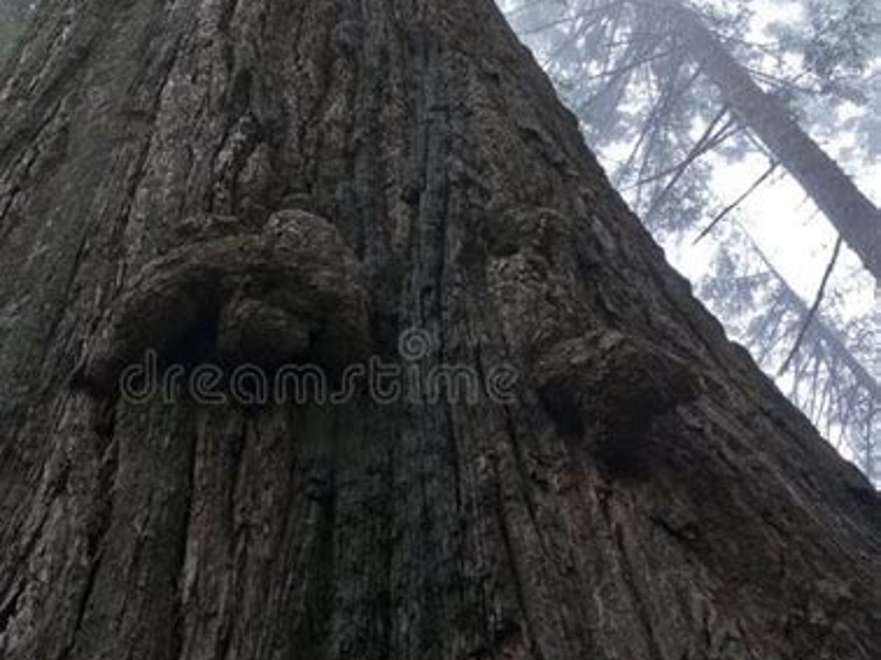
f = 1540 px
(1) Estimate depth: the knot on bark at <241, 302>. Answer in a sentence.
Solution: From the viewpoint of this photo, the knot on bark at <241, 302> is 309.2 cm away.
